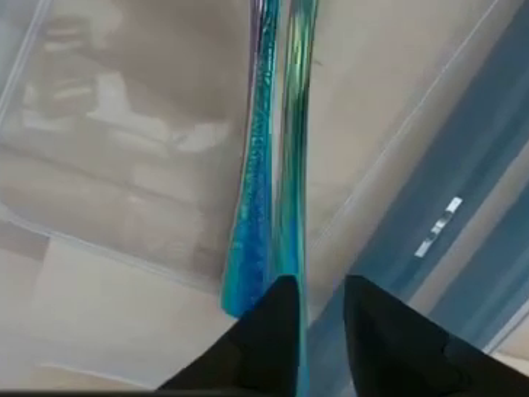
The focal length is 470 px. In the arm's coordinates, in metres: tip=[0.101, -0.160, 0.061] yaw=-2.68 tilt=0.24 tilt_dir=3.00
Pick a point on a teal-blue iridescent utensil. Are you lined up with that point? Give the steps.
Teal-blue iridescent utensil: pixel (259, 160)
Going straight down, the gripper lands at: (281, 183)
Gap right in the image ≈ -0.007 m
Gap up in the image ≈ 0.008 m
Image right, in the arm's axes = (cos(yaw), sin(yaw)) = (cos(-2.68), sin(-2.68)) = (-0.895, -0.445)
Image up, in the arm's axes = (-sin(yaw), cos(yaw)) = (0.445, -0.895)
Move = gap right * image right + gap up * image up = -0.007 * (-0.895, -0.445) + 0.008 * (0.445, -0.895) = (0.010, -0.004) m
Goal = tip + move = (0.101, -0.160) + (0.010, -0.004) = (0.111, -0.164) m
Length of the move = sqrt(0.010^2 + (-0.004)^2) = 0.011 m
Lined up (within 0.02 m)? 0.011 < 0.02, so yes
